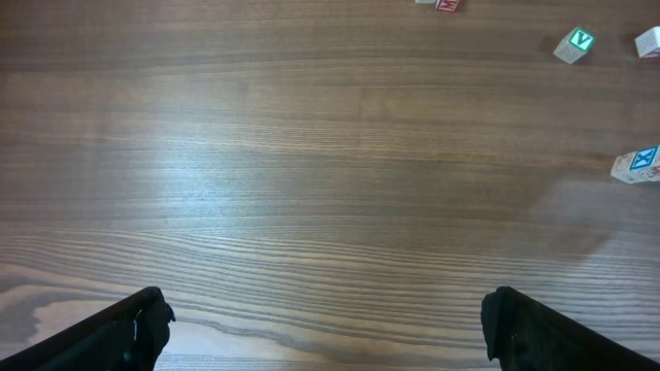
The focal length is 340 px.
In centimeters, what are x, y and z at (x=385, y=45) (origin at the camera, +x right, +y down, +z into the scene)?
(8.0, -20.9, 49.4)

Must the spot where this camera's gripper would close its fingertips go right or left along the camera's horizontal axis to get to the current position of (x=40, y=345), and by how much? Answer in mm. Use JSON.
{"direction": "left", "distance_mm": 53}

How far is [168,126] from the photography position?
48.2 cm

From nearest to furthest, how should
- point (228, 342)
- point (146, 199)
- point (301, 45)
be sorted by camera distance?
point (228, 342)
point (146, 199)
point (301, 45)

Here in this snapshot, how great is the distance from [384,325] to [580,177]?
335 mm

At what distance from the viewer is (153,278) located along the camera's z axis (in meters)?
0.449

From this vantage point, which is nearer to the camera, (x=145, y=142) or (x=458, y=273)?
(x=458, y=273)

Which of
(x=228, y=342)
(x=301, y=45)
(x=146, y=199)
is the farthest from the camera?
(x=301, y=45)

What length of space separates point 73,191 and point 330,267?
379 mm

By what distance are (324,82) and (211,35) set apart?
18.8 centimetres

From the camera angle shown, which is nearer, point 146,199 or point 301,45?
point 146,199

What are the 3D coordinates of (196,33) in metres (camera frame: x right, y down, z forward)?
(-0.204, -0.233, 0.504)

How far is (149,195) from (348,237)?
0.284 meters

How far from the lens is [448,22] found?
1.634 feet

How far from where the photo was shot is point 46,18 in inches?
20.28

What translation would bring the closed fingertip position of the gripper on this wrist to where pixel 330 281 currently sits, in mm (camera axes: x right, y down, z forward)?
(0, 92, 347)

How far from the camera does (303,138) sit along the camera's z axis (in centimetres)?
47.4

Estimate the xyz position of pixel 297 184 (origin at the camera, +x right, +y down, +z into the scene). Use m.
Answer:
(-0.046, -0.002, 0.463)

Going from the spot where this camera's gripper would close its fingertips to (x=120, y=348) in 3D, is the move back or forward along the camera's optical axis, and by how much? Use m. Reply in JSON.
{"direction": "back", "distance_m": 0.020}

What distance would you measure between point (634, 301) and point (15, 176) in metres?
0.862

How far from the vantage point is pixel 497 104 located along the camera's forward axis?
0.475 metres

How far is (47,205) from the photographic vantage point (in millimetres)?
468

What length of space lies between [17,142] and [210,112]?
0.288 meters

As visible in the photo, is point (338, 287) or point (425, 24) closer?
point (338, 287)

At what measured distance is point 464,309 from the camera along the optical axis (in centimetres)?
43.2

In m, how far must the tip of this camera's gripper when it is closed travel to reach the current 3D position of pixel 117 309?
0.052

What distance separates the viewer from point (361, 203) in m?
0.457
